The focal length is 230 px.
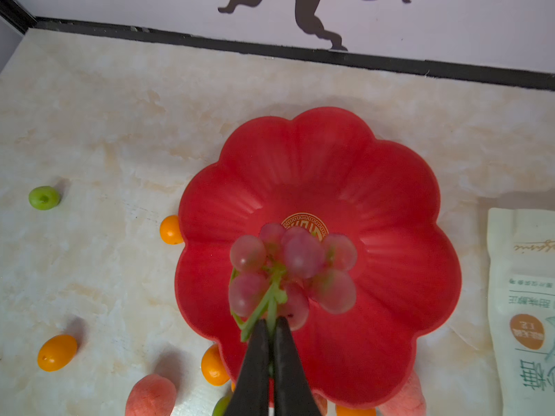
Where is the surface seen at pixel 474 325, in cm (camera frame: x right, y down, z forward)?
(18.2, 10.0, 22.4)

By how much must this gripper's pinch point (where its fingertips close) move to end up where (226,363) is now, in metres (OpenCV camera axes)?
(-0.039, 0.075, 0.103)

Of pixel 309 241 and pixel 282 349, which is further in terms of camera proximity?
pixel 309 241

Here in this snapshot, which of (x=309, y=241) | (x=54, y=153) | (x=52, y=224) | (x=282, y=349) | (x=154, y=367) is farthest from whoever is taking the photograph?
(x=54, y=153)

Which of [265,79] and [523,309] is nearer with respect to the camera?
[523,309]

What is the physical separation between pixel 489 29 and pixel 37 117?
0.653 m

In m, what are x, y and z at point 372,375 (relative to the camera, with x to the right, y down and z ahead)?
(0.074, 0.122, 0.190)

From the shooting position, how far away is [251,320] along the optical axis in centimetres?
9.4

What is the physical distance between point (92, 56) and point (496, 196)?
61.0cm

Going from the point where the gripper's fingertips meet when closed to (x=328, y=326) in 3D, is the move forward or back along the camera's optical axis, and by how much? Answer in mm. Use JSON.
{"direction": "forward", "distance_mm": 135}

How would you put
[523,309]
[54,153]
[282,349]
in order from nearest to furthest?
[282,349], [523,309], [54,153]

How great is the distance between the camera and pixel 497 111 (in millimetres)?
265

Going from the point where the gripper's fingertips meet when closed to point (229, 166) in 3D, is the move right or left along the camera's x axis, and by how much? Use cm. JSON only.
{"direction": "left", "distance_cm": 4.9}

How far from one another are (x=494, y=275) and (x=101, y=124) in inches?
20.40

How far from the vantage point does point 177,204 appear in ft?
0.975

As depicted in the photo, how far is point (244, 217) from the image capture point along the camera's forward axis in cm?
27.8

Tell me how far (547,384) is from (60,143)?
2.033 ft

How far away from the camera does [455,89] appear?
277mm

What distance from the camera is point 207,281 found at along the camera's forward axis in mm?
239

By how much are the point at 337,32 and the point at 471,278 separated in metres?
0.320

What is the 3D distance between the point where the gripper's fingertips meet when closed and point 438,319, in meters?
0.160

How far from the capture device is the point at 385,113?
0.283 m

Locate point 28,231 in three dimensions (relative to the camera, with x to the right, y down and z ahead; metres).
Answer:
(-0.352, 0.031, 0.321)

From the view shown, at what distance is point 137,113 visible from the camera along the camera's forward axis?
0.341m

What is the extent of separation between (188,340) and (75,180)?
272 millimetres

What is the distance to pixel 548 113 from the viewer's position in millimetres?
256

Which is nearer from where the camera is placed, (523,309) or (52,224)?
(523,309)
